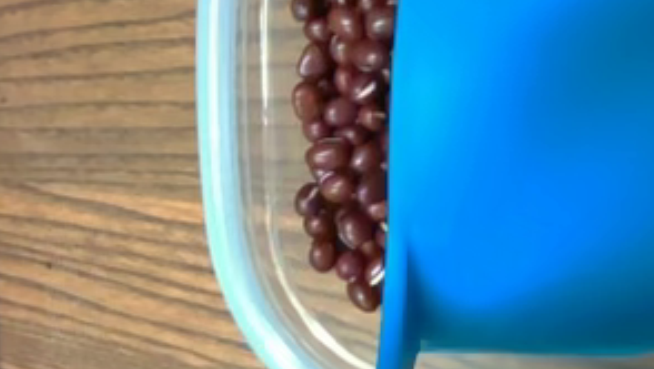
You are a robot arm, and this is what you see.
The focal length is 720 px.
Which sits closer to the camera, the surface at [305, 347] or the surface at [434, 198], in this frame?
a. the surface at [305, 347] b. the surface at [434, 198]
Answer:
b
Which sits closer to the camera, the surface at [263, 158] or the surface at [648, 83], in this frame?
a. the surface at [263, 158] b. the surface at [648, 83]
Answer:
b
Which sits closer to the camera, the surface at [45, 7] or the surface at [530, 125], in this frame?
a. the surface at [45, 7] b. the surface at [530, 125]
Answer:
b
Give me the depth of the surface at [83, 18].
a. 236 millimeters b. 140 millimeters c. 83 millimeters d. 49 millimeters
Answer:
a
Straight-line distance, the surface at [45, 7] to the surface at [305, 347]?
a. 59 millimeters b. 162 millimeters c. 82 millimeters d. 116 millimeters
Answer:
b
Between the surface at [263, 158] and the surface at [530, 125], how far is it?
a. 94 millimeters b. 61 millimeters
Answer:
b
